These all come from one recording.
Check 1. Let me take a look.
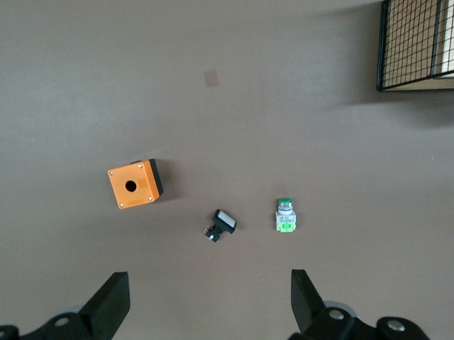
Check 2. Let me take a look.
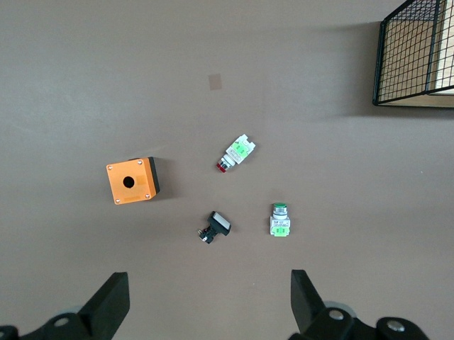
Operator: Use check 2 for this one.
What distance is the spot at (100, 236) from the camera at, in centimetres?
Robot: Approximately 59.2 centimeters
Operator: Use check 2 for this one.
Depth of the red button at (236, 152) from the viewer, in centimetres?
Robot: Approximately 53.2 centimeters
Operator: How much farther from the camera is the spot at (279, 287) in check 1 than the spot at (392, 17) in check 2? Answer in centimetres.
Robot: 10.9 centimeters
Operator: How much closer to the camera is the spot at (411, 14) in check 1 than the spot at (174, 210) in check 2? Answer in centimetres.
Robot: 14.8 centimeters
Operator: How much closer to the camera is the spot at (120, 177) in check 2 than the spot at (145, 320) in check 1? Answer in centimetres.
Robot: 12.8 centimeters
